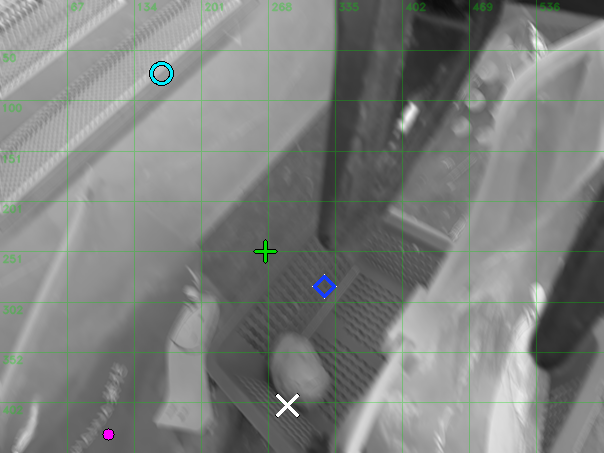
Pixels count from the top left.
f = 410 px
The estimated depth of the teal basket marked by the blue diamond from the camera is 56.3cm.
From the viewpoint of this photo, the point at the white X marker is 49.4cm away.
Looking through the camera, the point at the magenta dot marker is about 35.4cm away.
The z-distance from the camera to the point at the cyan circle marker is 65.1cm.
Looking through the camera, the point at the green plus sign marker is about 68.1cm away.
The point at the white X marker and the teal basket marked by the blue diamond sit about 14.9cm from each other.
